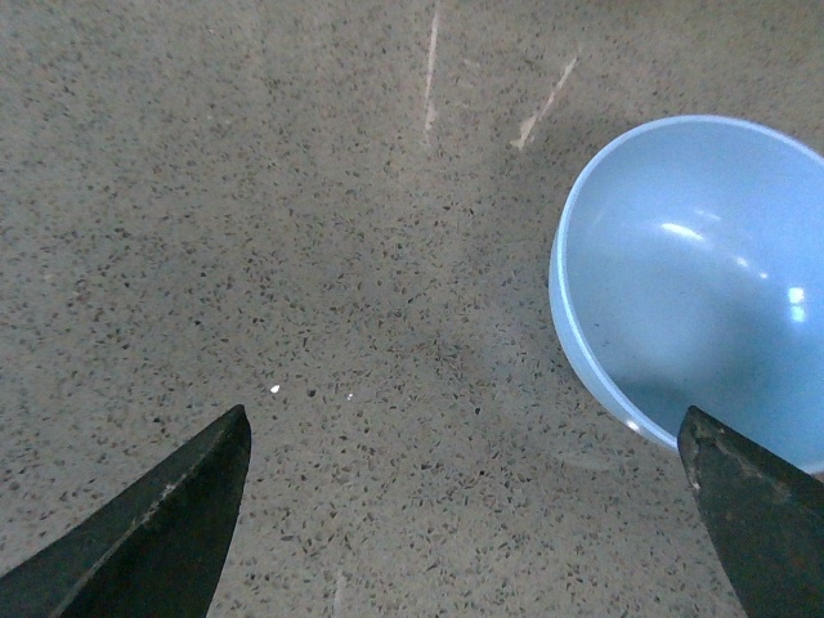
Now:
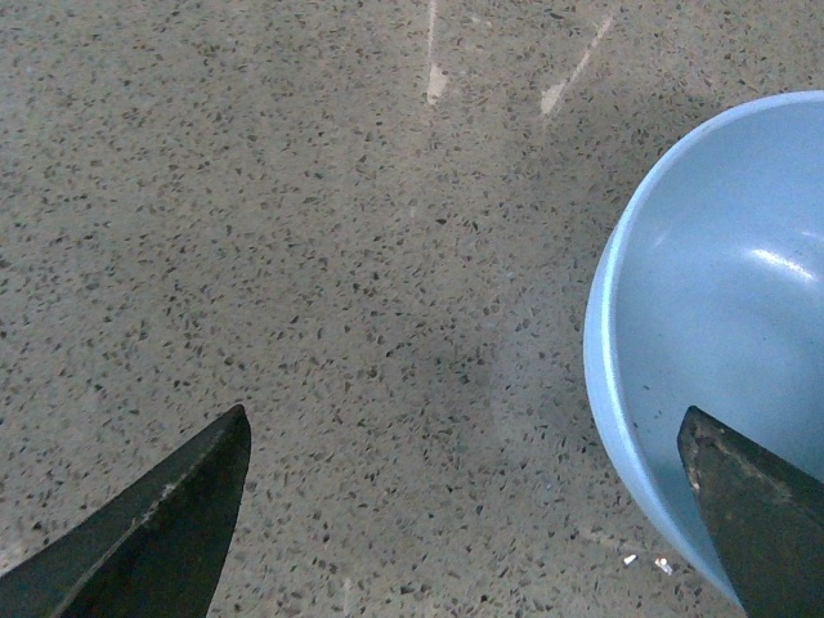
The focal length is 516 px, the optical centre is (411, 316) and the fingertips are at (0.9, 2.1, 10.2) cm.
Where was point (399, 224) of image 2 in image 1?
[416, 210]
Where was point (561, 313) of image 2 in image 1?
[535, 273]
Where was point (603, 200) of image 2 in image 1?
[564, 194]
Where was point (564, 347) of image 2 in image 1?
[537, 298]
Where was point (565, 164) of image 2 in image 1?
[537, 168]
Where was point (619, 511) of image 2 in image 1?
[580, 413]
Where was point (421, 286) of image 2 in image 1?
[433, 253]
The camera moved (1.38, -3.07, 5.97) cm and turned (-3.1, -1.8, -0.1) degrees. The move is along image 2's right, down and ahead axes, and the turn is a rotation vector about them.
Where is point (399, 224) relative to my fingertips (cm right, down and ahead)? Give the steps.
Match in image 1: (416, 210)
Lens distortion: small
With the camera's turn undone = (416, 210) rotated by (3.1, 1.8, 0.1) degrees = (433, 180)
Disparity in y = 180 - 224 = -44 px
Pixels from centre = 180 - 316 = -136 px
Depth = (focal length * move down - pixels from centre * move ahead) / disparity = (516 * (-3.07) - (-136) * 5.97) / (-44) = (-1584.12 - (-811.92)) / (-44) = -772.2 / (-44) = 17.6 cm
Right of the camera = (x - centre x) * depth / focal length = (399 - 411) * 17.6 / 516 = -0.4 cm
Down from the camera = (y - centre y) * depth / focal length = (224 - 316) * 17.6 / 516 = -3.1 cm
Offset = (right, down, depth) - fingertips = (-0.4, -3.1, 17.6) - (0.9, 2.1, 10.2) = (-1.3, -5.2, 7.4) cm
Between the fingers? no
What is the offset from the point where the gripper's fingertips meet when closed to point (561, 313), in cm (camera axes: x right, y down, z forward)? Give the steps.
Match in image 1: (535, 273)
Lens distortion: small
With the camera's turn undone = (535, 273) rotated by (3.1, 1.8, 0.1) degrees = (553, 244)
Disparity in y = 244 - 313 = -69 px
Pixels from centre = 244 - 316 = -72 px
Depth = (focal length * move down - pixels from centre * move ahead) / disparity = (516 * (-3.07) - (-72) * 5.97) / (-69) = (-1584.12 - (-429.84)) / (-69) = -1154.28 / (-69) = 16.7 cm
Right of the camera = (x - centre x) * depth / focal length = (561 - 411) * 16.7 / 516 = 4.9 cm
Down from the camera = (y - centre y) * depth / focal length = (313 - 316) * 16.7 / 516 = -0.1 cm
Offset = (right, down, depth) - fingertips = (4.9, -0.1, 16.7) - (0.9, 2.1, 10.2) = (4.0, -2.2, 6.5) cm
Between the fingers? no
